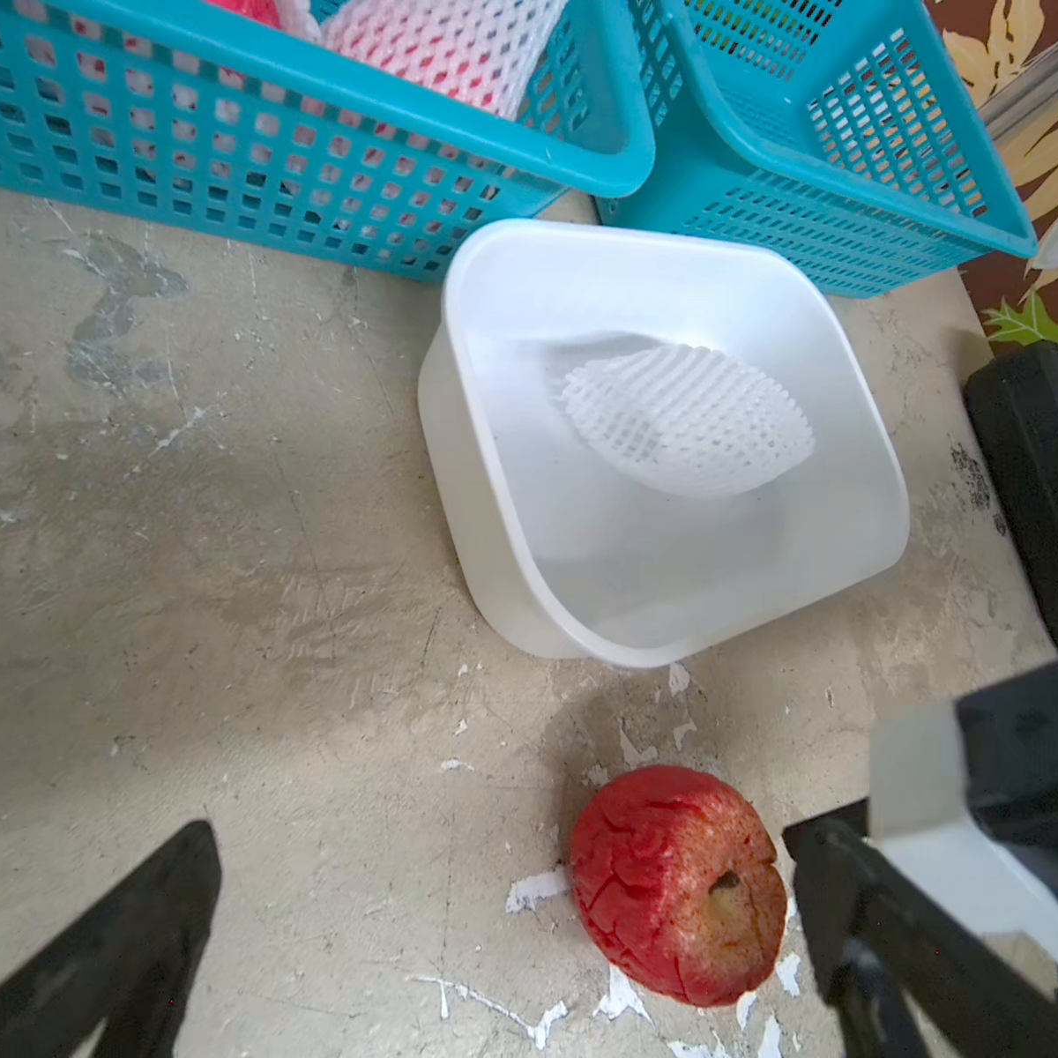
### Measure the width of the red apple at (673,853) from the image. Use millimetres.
roughly 66 millimetres

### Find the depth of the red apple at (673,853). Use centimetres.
roughly 18.3 centimetres

